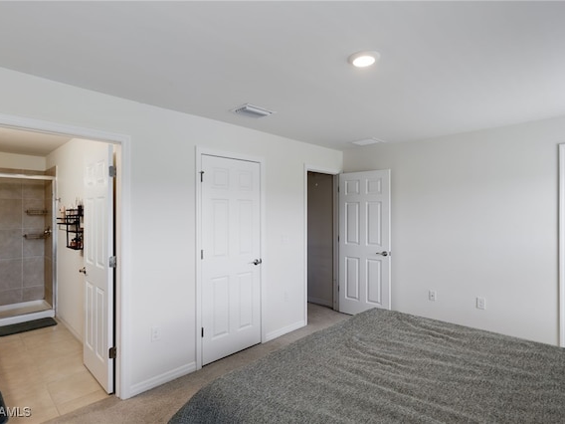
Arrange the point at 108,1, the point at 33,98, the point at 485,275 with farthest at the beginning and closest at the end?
1. the point at 485,275
2. the point at 33,98
3. the point at 108,1

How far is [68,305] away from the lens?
4111mm

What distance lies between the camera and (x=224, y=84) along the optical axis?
90.8 inches

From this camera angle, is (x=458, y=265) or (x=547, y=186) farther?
(x=458, y=265)

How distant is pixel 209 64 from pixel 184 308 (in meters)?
2.07

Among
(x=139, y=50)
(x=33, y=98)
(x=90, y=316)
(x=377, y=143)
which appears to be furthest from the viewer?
(x=377, y=143)

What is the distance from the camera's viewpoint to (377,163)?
445cm

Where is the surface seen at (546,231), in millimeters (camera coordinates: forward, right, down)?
(3208, 2595, 191)

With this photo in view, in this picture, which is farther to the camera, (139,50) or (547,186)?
(547,186)

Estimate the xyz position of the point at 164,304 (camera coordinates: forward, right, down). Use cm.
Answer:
(281, -102, 80)

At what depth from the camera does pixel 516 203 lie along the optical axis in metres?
3.38

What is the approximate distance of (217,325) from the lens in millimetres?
3230

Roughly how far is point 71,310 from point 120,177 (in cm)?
247

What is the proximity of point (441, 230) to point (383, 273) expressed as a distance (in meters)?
0.91

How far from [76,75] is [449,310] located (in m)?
4.24

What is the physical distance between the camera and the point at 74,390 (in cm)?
269

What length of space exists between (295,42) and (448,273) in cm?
326

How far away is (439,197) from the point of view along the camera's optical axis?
3907 mm

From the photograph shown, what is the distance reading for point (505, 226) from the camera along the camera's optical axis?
11.3ft

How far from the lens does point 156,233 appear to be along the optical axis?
109 inches

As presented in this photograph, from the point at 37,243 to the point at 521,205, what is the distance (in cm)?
650

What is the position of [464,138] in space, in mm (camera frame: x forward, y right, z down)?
(3713, 2067, -832)

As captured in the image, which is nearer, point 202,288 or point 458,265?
point 202,288
